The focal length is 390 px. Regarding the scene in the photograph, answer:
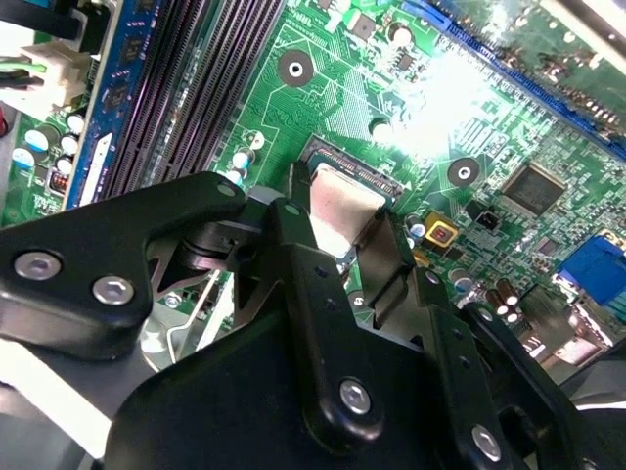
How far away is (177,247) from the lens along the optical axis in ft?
0.340

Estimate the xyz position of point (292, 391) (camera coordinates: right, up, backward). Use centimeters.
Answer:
(-0.3, -2.7, -6.7)

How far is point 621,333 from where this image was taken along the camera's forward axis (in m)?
0.155

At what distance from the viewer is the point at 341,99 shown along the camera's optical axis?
0.452 feet

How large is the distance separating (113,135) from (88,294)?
87mm

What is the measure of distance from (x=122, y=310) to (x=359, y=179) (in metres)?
0.103

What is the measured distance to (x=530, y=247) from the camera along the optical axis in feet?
0.553

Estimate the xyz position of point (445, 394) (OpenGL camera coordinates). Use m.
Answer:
(0.027, -0.032, -0.077)

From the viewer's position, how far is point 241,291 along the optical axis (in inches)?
4.26

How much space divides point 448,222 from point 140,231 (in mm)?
119

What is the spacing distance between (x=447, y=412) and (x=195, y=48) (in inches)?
5.04

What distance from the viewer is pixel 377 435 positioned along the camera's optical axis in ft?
0.203

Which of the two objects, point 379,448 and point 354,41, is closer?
point 379,448

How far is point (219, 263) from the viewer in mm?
110

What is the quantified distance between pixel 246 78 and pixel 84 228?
8.3 centimetres

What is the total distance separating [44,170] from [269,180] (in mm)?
86

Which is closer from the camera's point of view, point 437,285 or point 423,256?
point 437,285

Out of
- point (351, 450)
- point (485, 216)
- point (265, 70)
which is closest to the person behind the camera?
point (351, 450)

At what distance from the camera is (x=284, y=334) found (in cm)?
7.7

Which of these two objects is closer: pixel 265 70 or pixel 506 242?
pixel 265 70

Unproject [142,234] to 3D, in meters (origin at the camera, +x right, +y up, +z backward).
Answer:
(-0.035, 0.000, -0.079)

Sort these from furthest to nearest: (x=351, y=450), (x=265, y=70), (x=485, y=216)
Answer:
(x=485, y=216) > (x=265, y=70) > (x=351, y=450)

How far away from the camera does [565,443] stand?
85 millimetres
